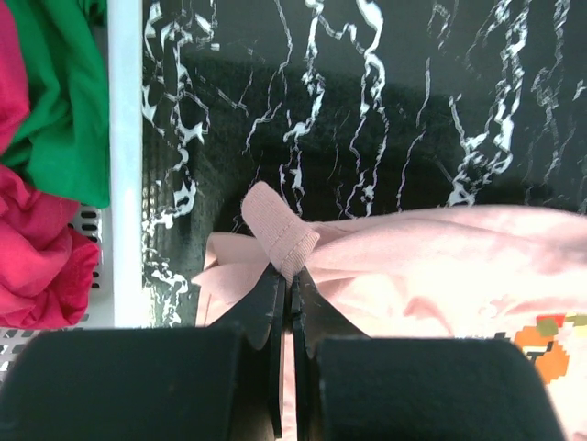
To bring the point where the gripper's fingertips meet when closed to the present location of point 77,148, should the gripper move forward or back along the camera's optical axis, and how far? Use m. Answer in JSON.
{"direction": "forward", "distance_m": 0.050}

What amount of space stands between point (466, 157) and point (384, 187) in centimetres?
8.3

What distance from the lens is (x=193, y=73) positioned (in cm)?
26.0

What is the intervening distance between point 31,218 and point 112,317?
0.097 metres

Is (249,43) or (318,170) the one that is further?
(318,170)

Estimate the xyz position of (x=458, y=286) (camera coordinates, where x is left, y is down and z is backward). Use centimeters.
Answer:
(-12.5, 4.8, -27.3)

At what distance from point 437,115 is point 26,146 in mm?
298

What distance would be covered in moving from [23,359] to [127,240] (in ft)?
0.510

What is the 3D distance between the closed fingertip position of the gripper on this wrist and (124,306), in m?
0.098

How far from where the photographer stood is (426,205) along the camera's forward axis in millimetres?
327

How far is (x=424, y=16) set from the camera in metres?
0.285

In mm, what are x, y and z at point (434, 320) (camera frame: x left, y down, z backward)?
(-110, 76, -281)

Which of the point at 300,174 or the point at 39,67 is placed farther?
the point at 300,174

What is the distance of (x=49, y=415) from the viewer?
0.096 feet

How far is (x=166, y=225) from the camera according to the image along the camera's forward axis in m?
0.283

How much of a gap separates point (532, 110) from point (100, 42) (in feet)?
1.171

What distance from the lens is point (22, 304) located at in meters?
0.219

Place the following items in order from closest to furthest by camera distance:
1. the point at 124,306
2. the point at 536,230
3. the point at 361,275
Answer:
the point at 124,306 → the point at 361,275 → the point at 536,230

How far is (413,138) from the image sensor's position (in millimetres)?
308

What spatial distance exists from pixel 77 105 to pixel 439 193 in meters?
0.289

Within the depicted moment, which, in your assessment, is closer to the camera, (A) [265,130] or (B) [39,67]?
(B) [39,67]

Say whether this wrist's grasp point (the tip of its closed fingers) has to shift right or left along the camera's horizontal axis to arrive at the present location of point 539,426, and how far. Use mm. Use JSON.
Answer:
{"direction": "right", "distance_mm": 22}

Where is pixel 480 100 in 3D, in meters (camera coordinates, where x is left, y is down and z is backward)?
(-0.163, -0.109, -0.313)

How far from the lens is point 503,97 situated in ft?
1.039

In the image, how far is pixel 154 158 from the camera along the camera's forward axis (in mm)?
269

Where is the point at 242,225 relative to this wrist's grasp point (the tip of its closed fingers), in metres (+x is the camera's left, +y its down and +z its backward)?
(0.041, -0.018, -0.146)

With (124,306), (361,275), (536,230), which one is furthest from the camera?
(536,230)
